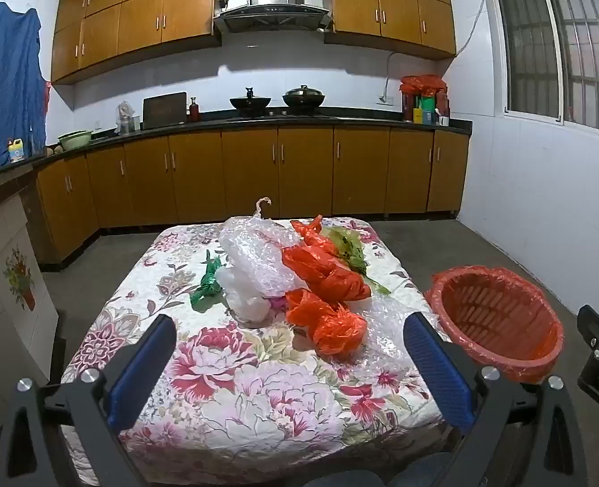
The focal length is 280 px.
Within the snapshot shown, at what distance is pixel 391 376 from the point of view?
284 mm

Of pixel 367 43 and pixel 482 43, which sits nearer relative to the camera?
pixel 482 43

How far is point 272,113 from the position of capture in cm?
186.2

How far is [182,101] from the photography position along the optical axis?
6.292 feet

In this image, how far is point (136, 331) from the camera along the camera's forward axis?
33.9cm

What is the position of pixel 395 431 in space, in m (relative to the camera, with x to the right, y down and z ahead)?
(0.106, 0.203, 0.233)

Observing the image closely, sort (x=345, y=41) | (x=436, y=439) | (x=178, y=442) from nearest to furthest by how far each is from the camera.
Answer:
1. (x=178, y=442)
2. (x=436, y=439)
3. (x=345, y=41)

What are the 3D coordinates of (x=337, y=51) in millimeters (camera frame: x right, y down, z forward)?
(339, -1640, 1916)

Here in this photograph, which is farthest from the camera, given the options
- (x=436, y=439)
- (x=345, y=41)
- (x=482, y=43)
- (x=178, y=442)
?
(x=345, y=41)

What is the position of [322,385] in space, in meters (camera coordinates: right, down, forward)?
(0.027, 0.161, 0.281)

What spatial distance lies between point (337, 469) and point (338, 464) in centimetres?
1.9

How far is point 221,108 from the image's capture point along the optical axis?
202.6 centimetres

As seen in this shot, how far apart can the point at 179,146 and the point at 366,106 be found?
1.59m

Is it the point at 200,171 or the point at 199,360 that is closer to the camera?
the point at 199,360

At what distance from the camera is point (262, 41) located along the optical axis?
182.0cm

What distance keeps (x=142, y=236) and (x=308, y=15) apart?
2.07m

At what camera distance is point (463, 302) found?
19.73 inches

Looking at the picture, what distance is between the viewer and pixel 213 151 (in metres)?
1.68

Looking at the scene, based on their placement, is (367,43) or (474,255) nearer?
(474,255)

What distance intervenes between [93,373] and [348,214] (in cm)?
201.6

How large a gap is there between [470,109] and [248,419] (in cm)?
240.4

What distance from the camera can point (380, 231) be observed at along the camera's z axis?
1.89 meters

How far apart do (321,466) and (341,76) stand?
2471 mm
